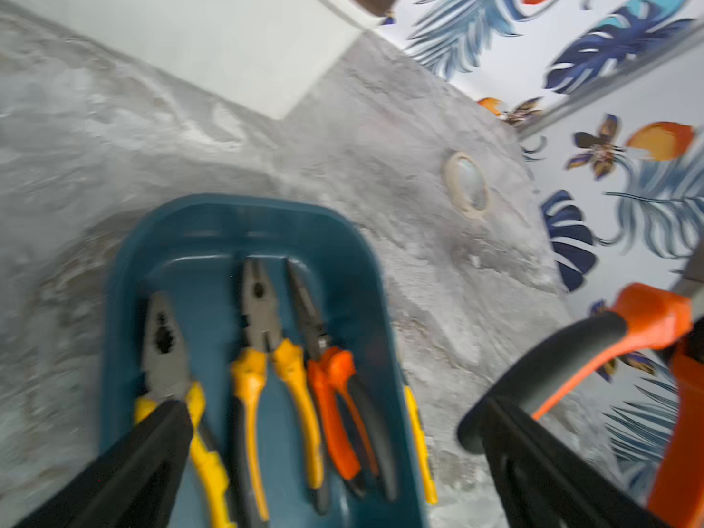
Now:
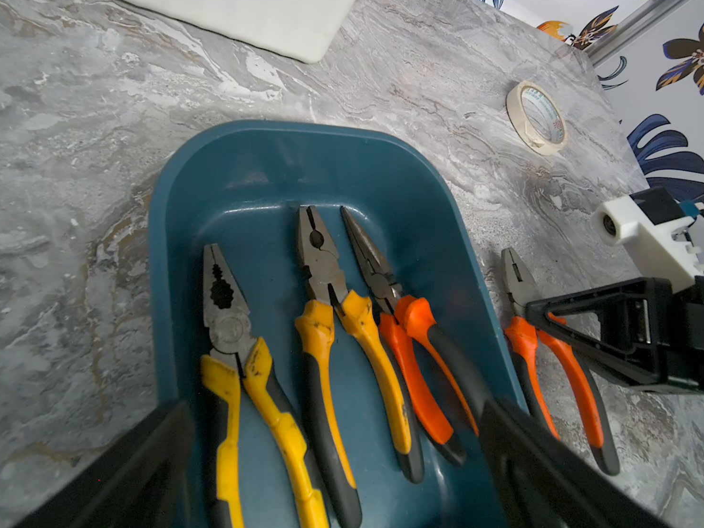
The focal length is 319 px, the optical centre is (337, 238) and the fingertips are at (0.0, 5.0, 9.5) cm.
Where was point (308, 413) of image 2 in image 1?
[232, 453]
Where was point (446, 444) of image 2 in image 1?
[352, 480]
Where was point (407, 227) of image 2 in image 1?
[340, 284]
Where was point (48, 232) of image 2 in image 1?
out of view
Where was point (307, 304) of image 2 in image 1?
[242, 350]
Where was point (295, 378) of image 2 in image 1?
[224, 420]
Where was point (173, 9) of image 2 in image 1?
[148, 60]
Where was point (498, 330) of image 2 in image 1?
[401, 385]
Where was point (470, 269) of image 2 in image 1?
[385, 330]
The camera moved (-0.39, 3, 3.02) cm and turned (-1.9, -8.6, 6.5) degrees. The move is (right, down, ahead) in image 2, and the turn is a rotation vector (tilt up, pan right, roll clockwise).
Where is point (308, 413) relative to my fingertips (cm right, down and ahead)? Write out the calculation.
In image 1: (232, 453)
Lens distortion: small, but non-square pixels can throw off triangulation
Depth by eye ≈ 16.9 cm
Right of the camera ≈ -1.5 cm
Down from the camera ≈ 8.7 cm
Offset = (right, down, depth) - fingertips = (-1.5, 8.7, 16.9) - (0.0, 5.0, 9.5) = (-1.5, 3.7, 7.4) cm
If I closed now, would that point be between the fingertips? no
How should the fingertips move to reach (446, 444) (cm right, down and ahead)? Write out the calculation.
In image 1: (352, 480)
Lens distortion: small, but non-square pixels can throw off triangulation
Depth by eye ≈ 18.4 cm
Right of the camera ≈ 6.3 cm
Down from the camera ≈ 11.2 cm
Offset = (right, down, depth) - fingertips = (6.3, 11.2, 18.4) - (0.0, 5.0, 9.5) = (6.3, 6.2, 8.9) cm
If I closed now, would that point be between the fingertips? no
